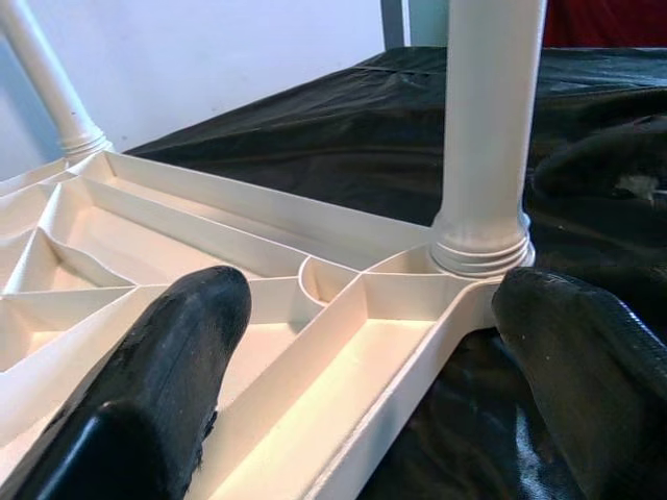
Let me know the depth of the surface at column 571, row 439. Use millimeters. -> 76 millimeters
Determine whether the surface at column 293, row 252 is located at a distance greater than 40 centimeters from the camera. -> no
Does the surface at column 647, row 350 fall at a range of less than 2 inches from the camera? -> no
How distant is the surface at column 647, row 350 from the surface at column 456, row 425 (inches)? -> 4.9 inches
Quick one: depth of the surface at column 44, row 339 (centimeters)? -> 24.0 centimeters
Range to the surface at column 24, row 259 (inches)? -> 11.3 inches
